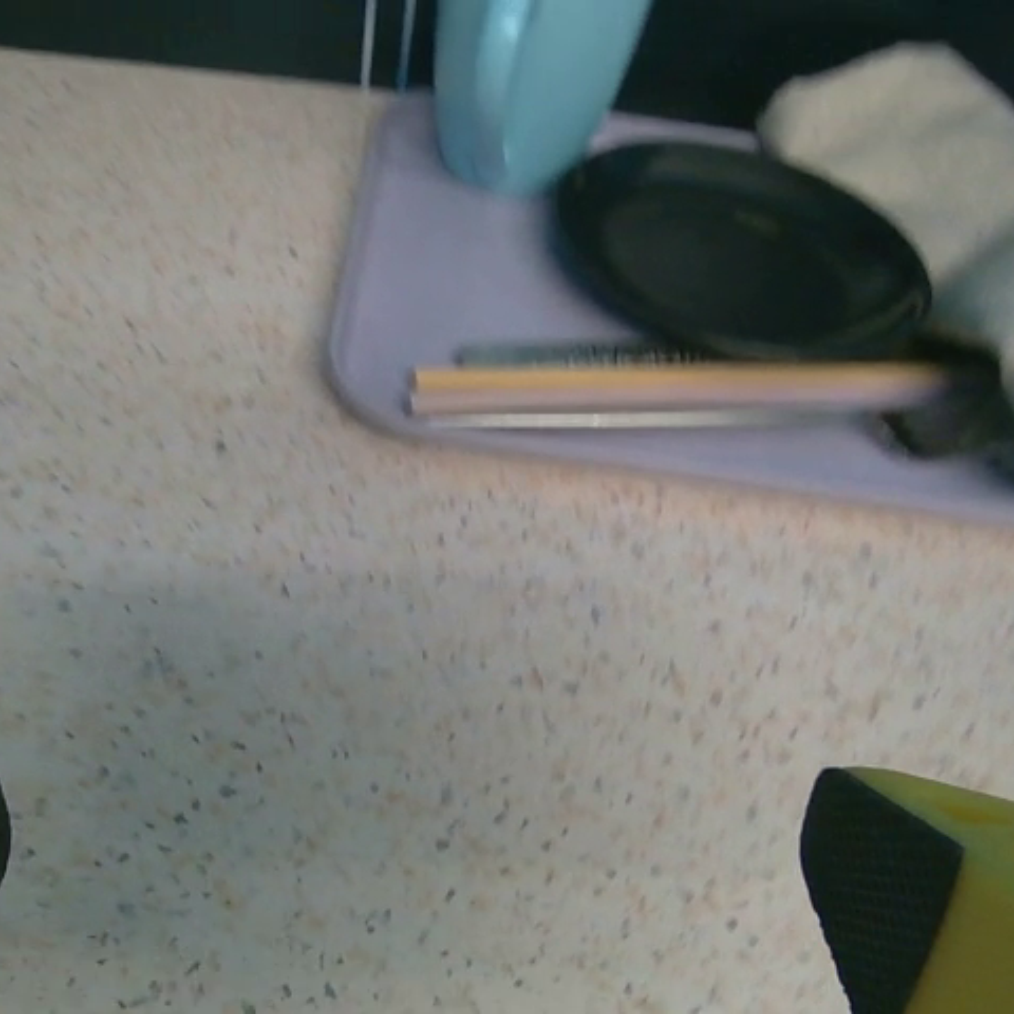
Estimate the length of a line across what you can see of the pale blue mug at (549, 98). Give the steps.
Actual size ≈ 7.8 cm
Edge pixels: (434, 98), (615, 98)
Apparent size = 615 − 434 = 181 px
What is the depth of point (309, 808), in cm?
19.9
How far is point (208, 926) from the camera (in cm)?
18.1
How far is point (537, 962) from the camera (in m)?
0.183
